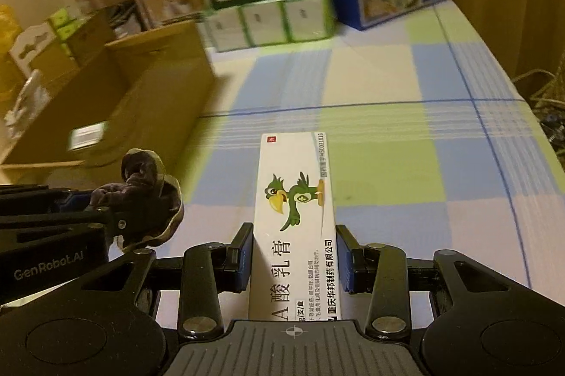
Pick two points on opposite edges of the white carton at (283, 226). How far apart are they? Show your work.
Real size: about 3.4 cm
Edge pixels: (254, 226), (334, 226)
Size in the image = 334 - 254 = 80 px
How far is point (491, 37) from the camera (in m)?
0.754
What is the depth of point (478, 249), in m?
0.263
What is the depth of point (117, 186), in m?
0.174
